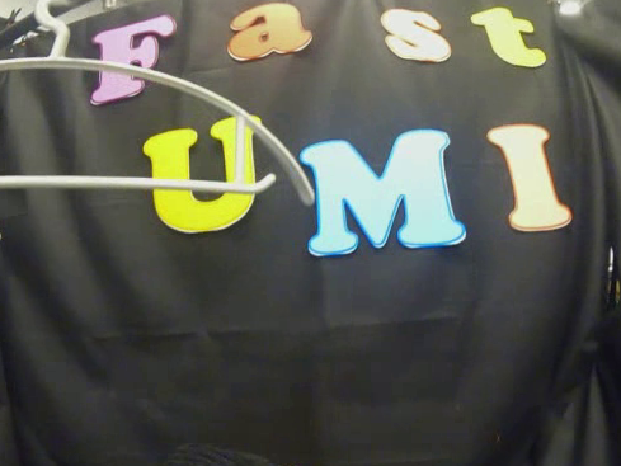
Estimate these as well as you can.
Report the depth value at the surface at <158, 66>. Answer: about 98.9 cm
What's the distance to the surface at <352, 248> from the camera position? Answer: about 89.5 cm
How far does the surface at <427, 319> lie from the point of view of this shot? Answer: about 86.4 cm
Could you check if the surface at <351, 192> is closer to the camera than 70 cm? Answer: no
